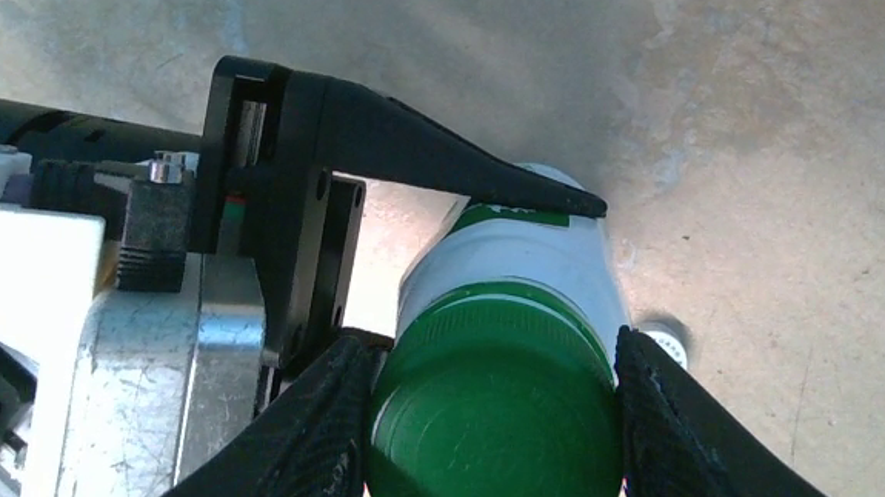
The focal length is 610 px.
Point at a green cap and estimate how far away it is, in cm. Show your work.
Location: (494, 433)
Edges: (373, 408), (617, 408)
Size in pixels = 617 − 373 = 244 px
Physical size ≈ 3.6 cm
Distance = focal length × physical size ÷ size in pixels = 610 × 3.6 ÷ 244 = 9.0 cm
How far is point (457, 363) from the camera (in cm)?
8.7
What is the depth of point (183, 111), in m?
0.309
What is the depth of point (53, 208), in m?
0.093
